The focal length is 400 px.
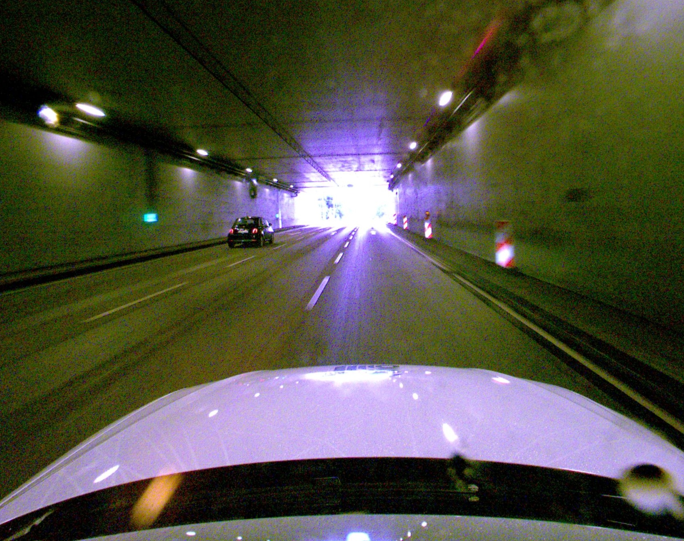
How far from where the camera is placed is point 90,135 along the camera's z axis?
13434mm

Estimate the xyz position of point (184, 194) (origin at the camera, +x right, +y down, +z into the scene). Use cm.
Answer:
(-788, -381, 2035)

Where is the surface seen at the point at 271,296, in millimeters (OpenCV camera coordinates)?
(-1306, 445, 7841)

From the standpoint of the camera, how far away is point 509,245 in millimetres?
9151

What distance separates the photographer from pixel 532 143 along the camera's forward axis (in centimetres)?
766

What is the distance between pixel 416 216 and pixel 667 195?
897 inches

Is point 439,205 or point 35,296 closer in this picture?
point 35,296

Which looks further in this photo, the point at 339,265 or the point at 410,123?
the point at 410,123

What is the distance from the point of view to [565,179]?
259 inches

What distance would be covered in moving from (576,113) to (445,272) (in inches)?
185

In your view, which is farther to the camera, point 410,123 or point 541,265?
point 410,123

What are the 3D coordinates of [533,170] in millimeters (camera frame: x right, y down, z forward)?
(3912, -2005, 7834)

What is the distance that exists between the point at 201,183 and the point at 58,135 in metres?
10.4

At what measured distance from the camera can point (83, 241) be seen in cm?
1333

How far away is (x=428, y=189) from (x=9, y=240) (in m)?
17.1

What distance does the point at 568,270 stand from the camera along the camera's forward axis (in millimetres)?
6803

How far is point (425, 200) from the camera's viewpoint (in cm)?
2252

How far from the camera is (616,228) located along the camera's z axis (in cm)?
541

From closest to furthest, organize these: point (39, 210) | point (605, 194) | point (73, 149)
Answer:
point (605, 194), point (39, 210), point (73, 149)

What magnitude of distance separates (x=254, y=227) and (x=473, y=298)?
547 inches

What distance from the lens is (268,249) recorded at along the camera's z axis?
708 inches

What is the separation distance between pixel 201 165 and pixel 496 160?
17.5 metres

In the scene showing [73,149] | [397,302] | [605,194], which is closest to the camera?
[605,194]
